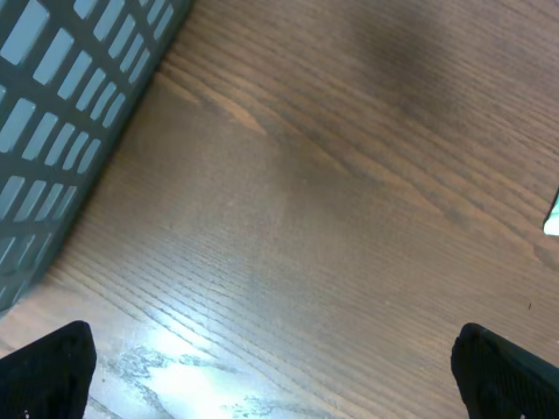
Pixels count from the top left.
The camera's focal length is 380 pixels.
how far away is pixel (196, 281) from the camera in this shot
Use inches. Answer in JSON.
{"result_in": 12}
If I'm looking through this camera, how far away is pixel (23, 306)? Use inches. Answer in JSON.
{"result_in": 12}
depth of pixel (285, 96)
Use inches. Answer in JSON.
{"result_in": 13}
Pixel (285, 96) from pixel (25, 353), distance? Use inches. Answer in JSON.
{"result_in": 11}
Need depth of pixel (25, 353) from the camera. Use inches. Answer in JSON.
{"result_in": 3}
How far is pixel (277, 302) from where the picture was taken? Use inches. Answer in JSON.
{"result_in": 12}
